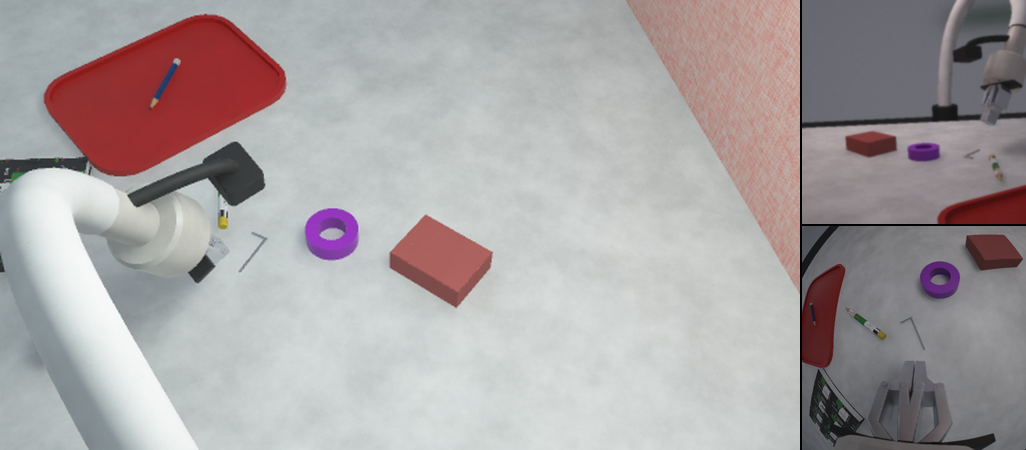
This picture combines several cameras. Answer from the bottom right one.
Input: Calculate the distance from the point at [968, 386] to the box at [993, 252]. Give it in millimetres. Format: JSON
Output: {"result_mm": 216}
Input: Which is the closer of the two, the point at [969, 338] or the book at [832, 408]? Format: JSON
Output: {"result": "point at [969, 338]"}
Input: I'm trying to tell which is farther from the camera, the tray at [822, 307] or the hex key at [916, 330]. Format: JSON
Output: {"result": "tray"}
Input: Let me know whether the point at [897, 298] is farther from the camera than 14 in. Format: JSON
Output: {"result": false}
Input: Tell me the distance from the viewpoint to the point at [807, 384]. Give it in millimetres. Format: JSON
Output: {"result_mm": 248}
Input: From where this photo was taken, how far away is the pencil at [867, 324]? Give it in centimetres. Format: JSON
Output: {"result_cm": 18.6}
